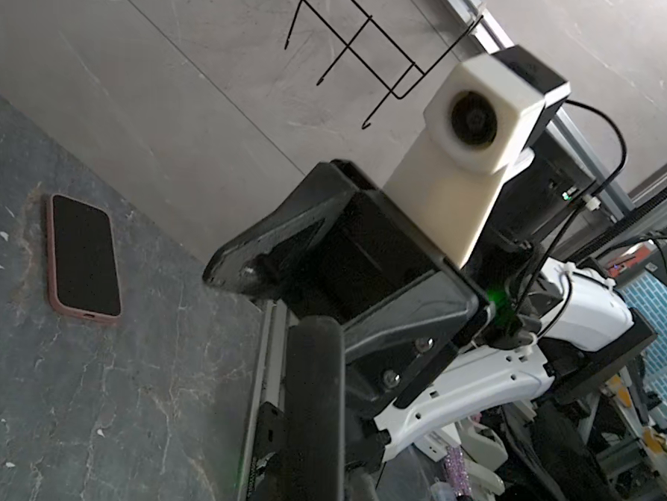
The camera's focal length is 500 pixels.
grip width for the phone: 71 mm.
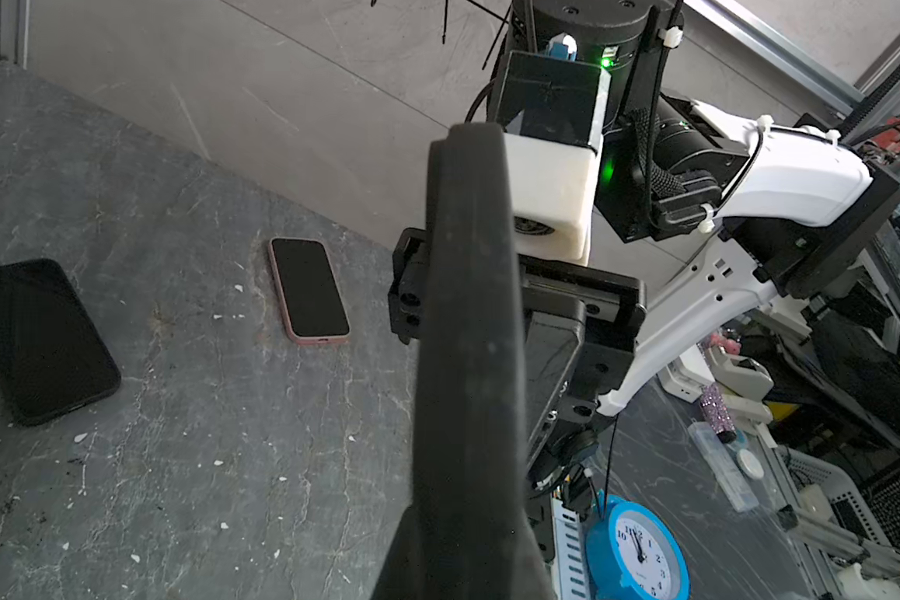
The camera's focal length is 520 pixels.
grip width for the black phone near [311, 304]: 72 mm.
